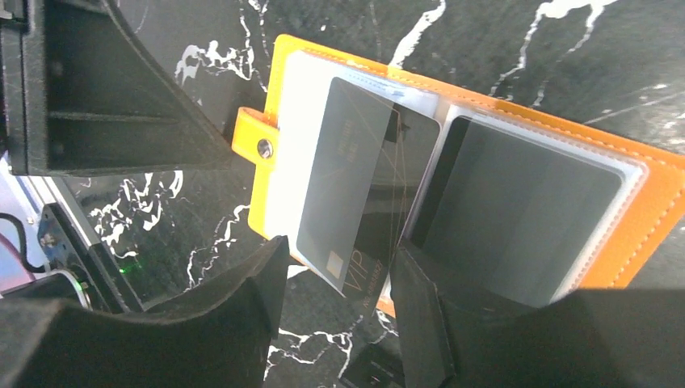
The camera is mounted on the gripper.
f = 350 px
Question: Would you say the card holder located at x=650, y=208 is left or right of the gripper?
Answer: right

